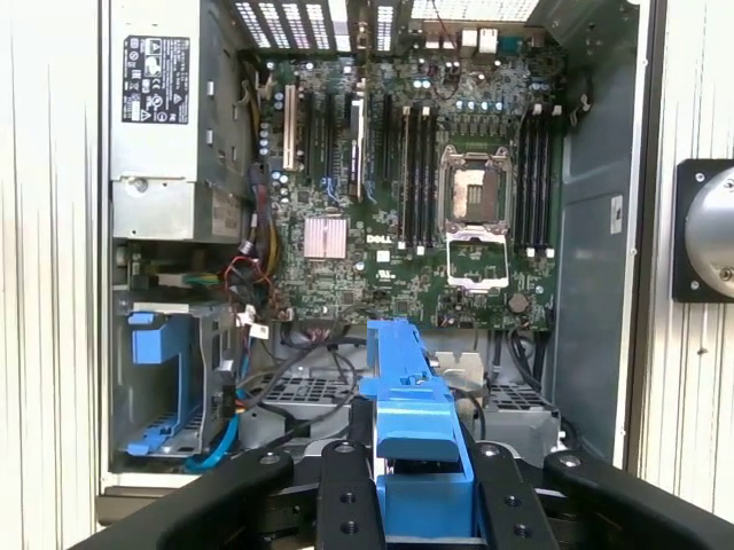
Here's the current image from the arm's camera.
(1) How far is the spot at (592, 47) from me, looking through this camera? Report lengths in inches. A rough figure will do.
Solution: It's 16 inches away.
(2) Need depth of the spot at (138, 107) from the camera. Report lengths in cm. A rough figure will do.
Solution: It's 34 centimetres away.
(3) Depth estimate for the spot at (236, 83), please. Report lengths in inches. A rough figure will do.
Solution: It's about 17 inches away.
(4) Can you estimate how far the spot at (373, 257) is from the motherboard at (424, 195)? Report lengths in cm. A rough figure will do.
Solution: It comes to 9 centimetres.
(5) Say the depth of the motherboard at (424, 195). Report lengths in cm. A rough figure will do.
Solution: It's 49 centimetres away.
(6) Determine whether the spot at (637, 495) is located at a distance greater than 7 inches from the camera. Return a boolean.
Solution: False
